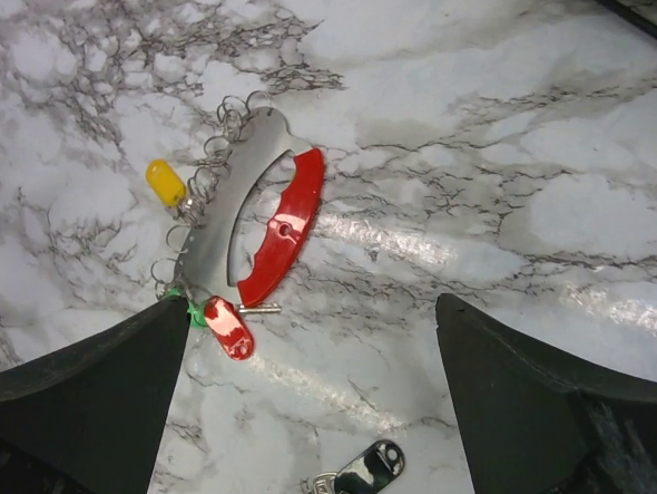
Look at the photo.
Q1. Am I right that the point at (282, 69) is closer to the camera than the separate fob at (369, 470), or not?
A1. No

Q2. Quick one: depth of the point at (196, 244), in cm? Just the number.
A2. 32.8

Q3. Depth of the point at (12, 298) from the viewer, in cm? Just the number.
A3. 40.5

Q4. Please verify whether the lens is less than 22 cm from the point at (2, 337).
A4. No

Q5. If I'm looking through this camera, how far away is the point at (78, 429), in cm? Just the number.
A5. 8.4

